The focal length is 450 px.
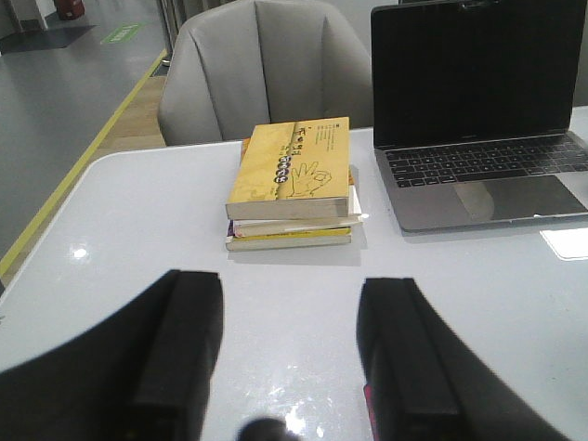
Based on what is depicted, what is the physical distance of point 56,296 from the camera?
528 millimetres

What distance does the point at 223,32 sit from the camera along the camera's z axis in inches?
38.44

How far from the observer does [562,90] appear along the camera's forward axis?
676 millimetres

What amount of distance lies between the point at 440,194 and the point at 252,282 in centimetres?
27.4

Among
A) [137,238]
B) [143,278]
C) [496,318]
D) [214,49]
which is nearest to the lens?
[496,318]

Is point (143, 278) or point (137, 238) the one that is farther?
point (137, 238)

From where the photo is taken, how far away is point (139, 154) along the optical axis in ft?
2.60

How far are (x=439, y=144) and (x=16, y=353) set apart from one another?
0.61 m

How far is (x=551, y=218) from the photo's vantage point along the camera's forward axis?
0.55m

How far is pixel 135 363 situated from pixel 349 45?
97.3 cm

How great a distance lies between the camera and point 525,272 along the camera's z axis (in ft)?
1.60

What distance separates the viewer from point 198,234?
59.6cm

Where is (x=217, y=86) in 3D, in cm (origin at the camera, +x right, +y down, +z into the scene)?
(-16.8, -29.6, 99.7)

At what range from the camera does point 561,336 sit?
42.2 cm

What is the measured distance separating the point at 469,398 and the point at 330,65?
972 mm

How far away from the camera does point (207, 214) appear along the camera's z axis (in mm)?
632

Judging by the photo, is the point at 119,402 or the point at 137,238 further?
the point at 137,238

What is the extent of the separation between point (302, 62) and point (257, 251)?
1.913 feet

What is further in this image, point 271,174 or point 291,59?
point 291,59

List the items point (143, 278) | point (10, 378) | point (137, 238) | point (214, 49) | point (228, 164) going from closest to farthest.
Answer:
point (10, 378), point (143, 278), point (137, 238), point (228, 164), point (214, 49)

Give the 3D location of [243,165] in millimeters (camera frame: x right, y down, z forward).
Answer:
(-67, -73, 602)

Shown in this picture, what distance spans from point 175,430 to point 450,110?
69.3 centimetres

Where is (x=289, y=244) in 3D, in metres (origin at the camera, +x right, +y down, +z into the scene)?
(-0.006, 0.029, 0.553)
